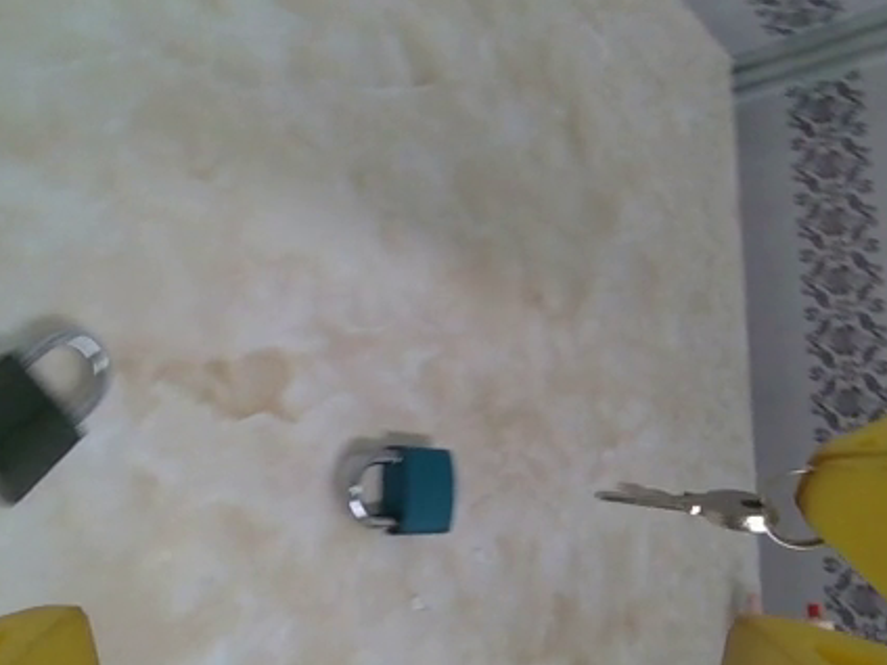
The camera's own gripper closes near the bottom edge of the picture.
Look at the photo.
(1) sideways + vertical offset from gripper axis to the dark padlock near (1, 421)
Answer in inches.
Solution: It's 4.3 in to the left and 1.5 in down.
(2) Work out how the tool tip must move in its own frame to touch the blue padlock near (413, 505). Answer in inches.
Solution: The fingertips will meet the blue padlock near (413, 505) after a gripper-frame move of 0.1 in to the right, 5.3 in down and 8.3 in forward.
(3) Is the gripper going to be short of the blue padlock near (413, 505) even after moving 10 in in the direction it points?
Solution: Nope
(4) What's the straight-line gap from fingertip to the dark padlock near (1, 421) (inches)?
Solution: About 6.5 in from the dark padlock near (1, 421).
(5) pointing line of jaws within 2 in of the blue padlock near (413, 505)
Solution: Nope
